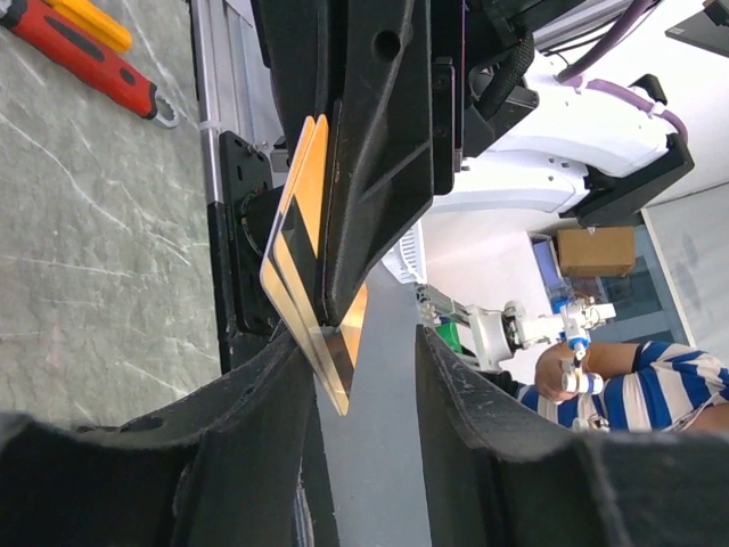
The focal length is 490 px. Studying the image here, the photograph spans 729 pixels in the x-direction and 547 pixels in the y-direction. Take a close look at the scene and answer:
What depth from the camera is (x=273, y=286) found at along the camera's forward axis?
110 mm

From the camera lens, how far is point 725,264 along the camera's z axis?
2.288m

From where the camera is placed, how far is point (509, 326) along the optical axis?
1098 mm

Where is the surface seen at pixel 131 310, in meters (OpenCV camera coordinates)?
(-0.154, 0.025, 0.330)

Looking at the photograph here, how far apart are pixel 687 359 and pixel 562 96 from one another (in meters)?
1.037

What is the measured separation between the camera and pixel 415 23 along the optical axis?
152 mm

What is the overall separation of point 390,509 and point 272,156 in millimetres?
417

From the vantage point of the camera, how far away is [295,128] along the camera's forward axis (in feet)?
0.480

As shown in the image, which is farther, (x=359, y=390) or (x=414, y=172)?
(x=359, y=390)

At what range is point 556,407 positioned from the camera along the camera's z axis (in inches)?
43.91

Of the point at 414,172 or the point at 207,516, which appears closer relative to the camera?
the point at 207,516

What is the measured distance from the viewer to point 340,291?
140 millimetres

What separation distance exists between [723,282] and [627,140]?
8.058 ft

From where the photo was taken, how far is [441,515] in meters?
0.082

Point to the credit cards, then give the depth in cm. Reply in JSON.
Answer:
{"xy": [303, 194], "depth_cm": 13.0}

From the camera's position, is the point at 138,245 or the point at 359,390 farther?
the point at 359,390

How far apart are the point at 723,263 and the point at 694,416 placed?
5.555ft

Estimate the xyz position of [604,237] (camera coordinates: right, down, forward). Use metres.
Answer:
(1.168, -0.175, 2.343)
